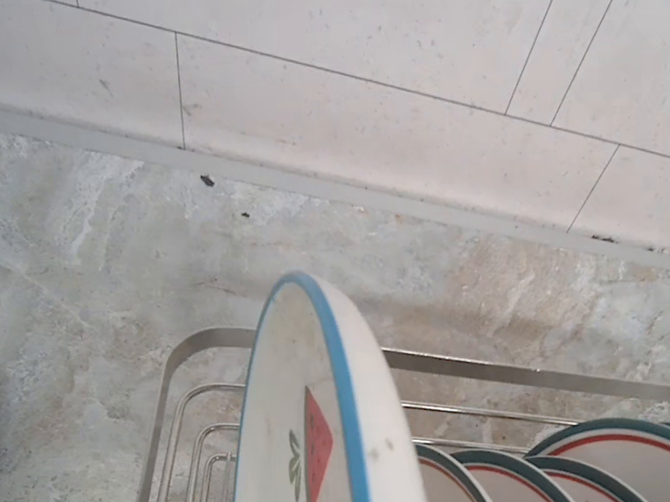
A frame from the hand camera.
Query: Compare the point at (306, 453) with the point at (262, 83): which one is closer to the camera?
Result: The point at (306, 453) is nearer.
Query: Compare the point at (422, 133) with the point at (251, 309): which one is closer to the camera?
Result: The point at (251, 309) is nearer.
Query: I need to know if the point at (404, 46) is closer than 20 cm to the camera.
Result: no
Query: Depth to the point at (475, 95), please. (in cm)
Result: About 43.9 cm.
Query: How far away from the viewer does the point at (535, 127) sit (cm)?
Result: About 44.9 cm from the camera.
